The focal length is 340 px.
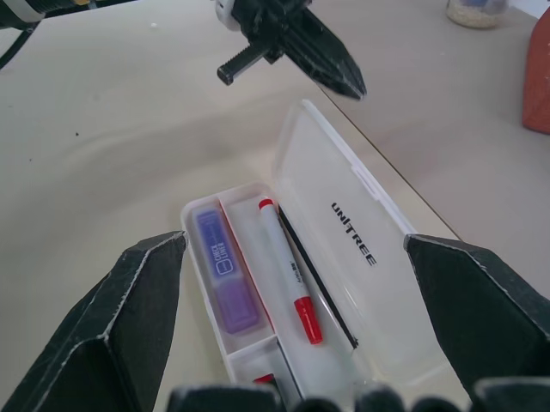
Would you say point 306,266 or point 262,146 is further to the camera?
point 262,146

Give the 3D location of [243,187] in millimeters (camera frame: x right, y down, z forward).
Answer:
(-26, -18, 315)

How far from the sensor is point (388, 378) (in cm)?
21.9

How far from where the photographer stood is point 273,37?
0.242m

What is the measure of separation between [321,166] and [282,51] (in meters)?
0.091

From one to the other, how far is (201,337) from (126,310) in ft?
0.636

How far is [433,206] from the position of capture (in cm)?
31.5

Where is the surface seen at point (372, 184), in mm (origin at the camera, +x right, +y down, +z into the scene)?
(58, -13, 198)

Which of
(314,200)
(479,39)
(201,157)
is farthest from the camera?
(479,39)

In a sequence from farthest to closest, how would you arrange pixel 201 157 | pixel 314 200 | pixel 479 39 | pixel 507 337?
1. pixel 479 39
2. pixel 201 157
3. pixel 314 200
4. pixel 507 337

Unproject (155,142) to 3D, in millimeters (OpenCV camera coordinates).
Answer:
(-123, -69, 359)

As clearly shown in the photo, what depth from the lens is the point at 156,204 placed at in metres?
0.311

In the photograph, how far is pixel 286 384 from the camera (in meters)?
0.222

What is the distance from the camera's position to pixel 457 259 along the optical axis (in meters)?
0.077

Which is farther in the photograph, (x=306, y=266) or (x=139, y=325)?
(x=306, y=266)

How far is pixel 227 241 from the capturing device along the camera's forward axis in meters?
0.279

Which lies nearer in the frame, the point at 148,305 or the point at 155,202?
the point at 148,305

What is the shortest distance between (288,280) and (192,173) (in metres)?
0.145

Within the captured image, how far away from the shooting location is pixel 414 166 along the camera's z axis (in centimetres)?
34.4

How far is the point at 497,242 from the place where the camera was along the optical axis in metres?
0.291

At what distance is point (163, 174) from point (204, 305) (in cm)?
14.1

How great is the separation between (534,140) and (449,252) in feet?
1.274

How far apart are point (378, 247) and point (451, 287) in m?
0.125
